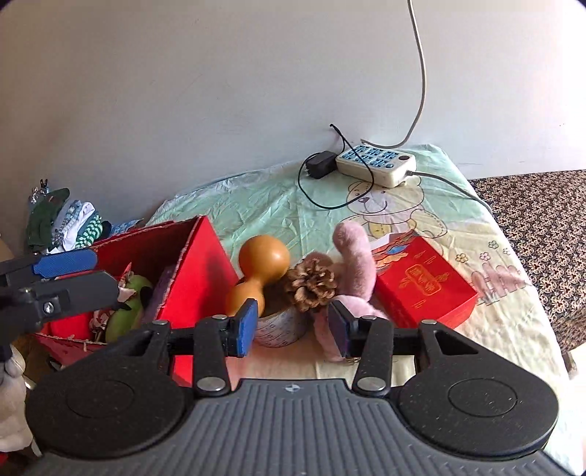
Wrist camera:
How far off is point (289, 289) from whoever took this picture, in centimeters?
Roughly 26.4 cm.
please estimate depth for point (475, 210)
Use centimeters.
Roughly 37.6 cm.
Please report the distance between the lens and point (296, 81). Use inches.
Approximately 21.2 in.
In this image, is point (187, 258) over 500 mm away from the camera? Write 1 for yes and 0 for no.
0
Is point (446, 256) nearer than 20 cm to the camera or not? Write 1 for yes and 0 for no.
0
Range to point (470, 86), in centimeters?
The depth is 48.0 cm.
